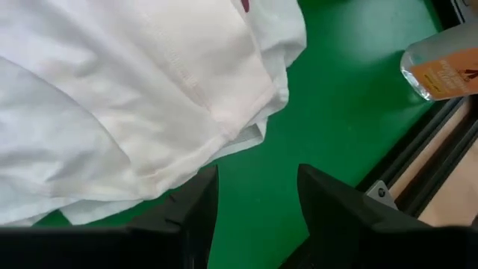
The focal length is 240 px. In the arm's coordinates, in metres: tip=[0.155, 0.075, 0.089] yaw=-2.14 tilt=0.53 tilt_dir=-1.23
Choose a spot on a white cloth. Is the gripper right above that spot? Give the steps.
White cloth: pixel (150, 66)
Spot straight below the gripper: (209, 162)
Error right in the picture: about -0.048 m
Error up in the picture: about 0.055 m
Picture right, in the arm's axes = (cos(yaw), sin(yaw)) = (cos(-2.14), sin(-2.14)) = (-0.539, -0.842)
Picture up, in the arm's axes = (-sin(yaw), cos(yaw)) = (0.842, -0.539)
Move = error right * picture right + error up * picture up = -0.048 * (-0.539, -0.842) + 0.055 * (0.842, -0.539) = (0.072, 0.011) m
New position = tip + move = (0.155, 0.075) + (0.072, 0.011) = (0.227, 0.086) m
Length of the move = sqrt(0.072^2 + 0.011^2) = 0.073 m
Lined up (within 0.02 m)? 0.073 >= 0.02, so no
